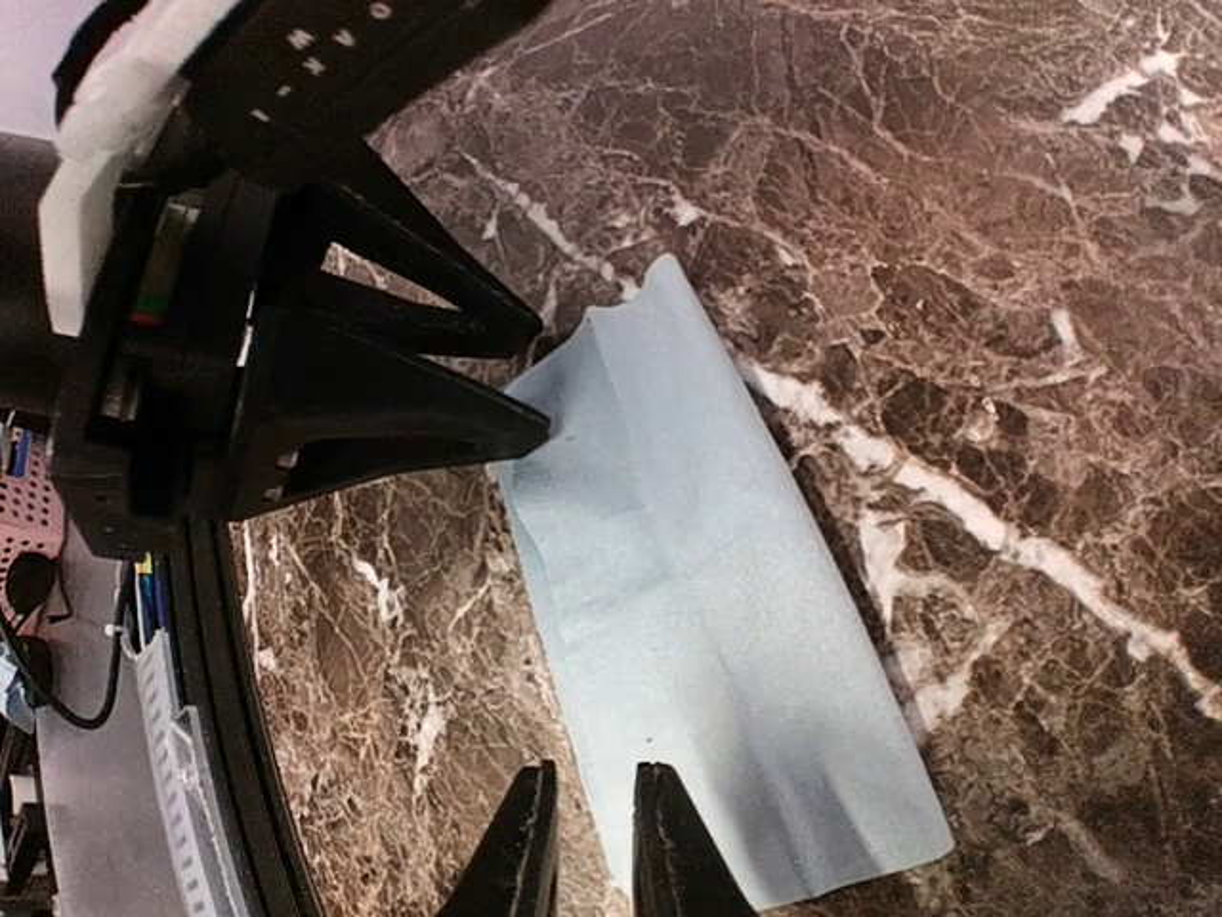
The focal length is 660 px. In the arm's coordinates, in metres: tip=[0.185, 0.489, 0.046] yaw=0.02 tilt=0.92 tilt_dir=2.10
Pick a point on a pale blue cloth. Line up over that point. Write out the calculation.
Pale blue cloth: pixel (711, 650)
Where the gripper would land: (595, 792)
Error right in the image ≈ 0.006 m
Error up in the image ≈ 0.024 m
Image right, in the arm's axes = (cos(yaw), sin(yaw)) = (cos(0.02), sin(0.02)) = (1.000, 0.020)
Image up, in the arm's axes = (-sin(yaw), cos(yaw)) = (-0.020, 1.000)
Move = error right × image right + error up × image up = 0.006 × (1.000, 0.020) + 0.024 × (-0.020, 1.000) = (0.006, 0.024) m
Target = tip + move = (0.185, 0.489) + (0.006, 0.024) = (0.191, 0.513) m
Length of the move = √(0.006² + 0.024²) = 0.025 m
Lined up already (within 0.02 m)? 0.025 ≥ 0.02, so no
